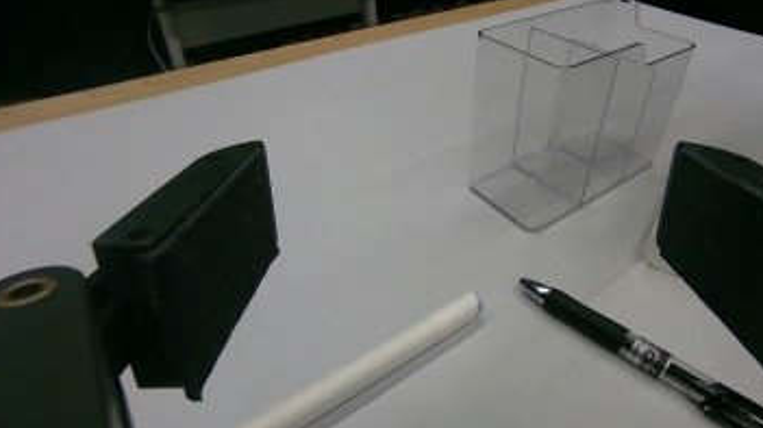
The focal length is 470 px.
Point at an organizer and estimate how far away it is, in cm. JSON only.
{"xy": [579, 72], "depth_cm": 21.6}
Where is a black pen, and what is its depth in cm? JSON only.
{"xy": [727, 409], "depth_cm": 18.2}
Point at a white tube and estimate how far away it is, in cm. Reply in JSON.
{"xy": [294, 413], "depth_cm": 18.0}
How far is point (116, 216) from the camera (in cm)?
28.1
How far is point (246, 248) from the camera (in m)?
0.09
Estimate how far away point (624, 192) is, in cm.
30.5
